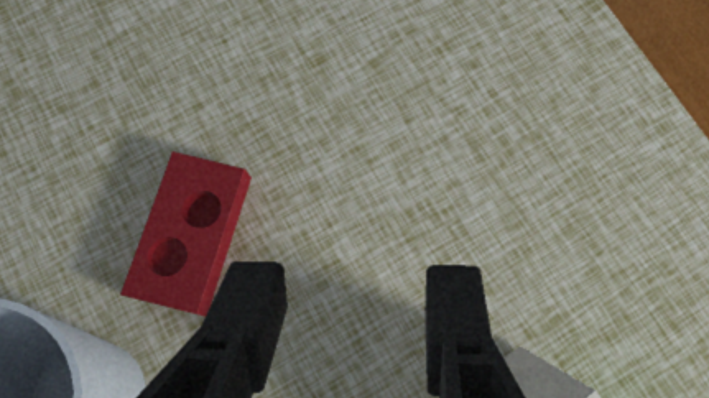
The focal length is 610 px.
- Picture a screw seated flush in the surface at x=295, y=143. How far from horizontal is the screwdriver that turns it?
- about 90°
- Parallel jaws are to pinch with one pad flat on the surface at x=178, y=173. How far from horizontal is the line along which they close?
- about 90°
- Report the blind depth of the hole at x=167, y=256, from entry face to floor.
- about 0.3 inches
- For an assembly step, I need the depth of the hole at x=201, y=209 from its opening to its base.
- about 0.4 inches
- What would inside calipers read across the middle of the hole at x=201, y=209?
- about 0.8 inches
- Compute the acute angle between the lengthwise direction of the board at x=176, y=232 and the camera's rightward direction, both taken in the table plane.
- about 75°
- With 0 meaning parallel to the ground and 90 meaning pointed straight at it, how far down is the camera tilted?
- about 74°
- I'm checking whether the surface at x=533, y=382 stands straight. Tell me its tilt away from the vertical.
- about 19°
